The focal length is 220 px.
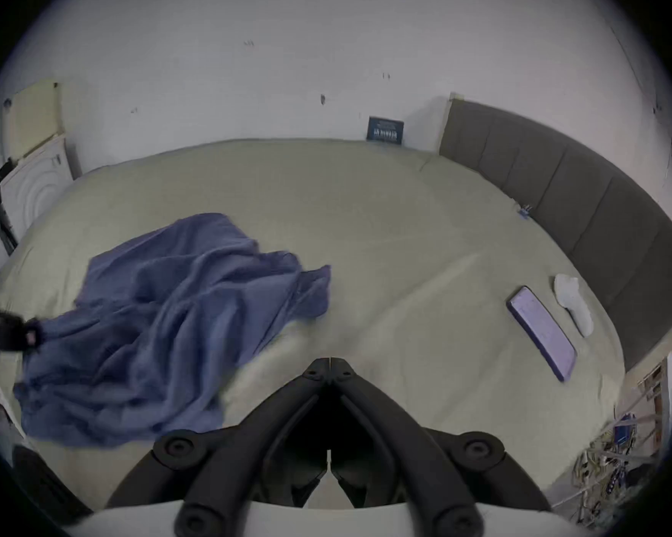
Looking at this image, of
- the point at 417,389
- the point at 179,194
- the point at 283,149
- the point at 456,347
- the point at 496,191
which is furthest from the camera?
the point at 283,149

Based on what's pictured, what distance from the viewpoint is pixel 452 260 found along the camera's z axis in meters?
0.300

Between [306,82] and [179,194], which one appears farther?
[306,82]

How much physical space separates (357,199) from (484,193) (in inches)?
15.52

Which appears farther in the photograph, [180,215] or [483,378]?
[180,215]

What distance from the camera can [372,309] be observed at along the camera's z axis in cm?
23.2

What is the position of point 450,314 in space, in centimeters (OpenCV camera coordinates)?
(13.7, 5.6, 23.4)

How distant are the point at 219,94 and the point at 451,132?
1042 mm

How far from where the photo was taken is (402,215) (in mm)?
376

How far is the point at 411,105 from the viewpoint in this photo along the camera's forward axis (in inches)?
31.10

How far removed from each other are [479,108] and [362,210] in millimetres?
745

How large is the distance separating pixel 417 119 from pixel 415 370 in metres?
1.091

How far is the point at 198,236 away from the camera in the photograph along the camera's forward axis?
0.264 meters

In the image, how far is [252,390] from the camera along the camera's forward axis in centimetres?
15.7

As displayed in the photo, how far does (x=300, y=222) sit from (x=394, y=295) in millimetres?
181

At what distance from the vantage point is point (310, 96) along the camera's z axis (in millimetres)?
738

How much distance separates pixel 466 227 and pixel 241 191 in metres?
0.454

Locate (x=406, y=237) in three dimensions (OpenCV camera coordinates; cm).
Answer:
(11.2, -4.9, 33.0)

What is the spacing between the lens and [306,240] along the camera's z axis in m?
0.301

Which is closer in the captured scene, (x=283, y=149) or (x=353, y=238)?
(x=353, y=238)

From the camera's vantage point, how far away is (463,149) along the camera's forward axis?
693 millimetres

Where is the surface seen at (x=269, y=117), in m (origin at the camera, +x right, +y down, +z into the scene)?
(-0.290, -0.666, 0.776)

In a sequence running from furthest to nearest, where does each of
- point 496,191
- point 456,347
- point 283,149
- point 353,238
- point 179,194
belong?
point 283,149 → point 496,191 → point 179,194 → point 353,238 → point 456,347
